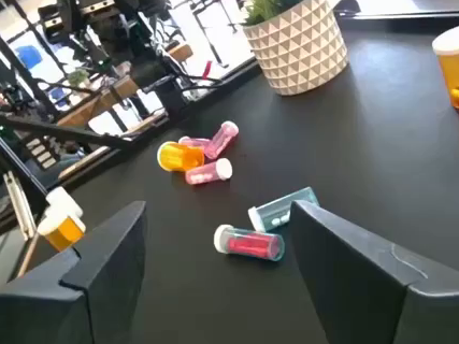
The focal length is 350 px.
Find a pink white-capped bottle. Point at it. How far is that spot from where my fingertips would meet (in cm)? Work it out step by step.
Where the fingertips would meet: at (228, 222), depth ≈ 10.9 cm
Pink white-capped bottle: at (228, 131), depth ≈ 54.1 cm
Ahead = object depth - fingertip depth = 54.1 - 10.9 = 43.2 cm
Right of the fingertips ≈ 4.2 cm
Down from the fingertips ≈ -6.6 cm
Total distance = sqrt(ahead^2 + right^2 + down^2) = sqrt(43.2^2 + 4.2^2 + (-6.6)^2) = 43.9 cm
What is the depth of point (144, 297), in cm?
35.5
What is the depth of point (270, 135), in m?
0.50
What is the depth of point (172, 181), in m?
0.55
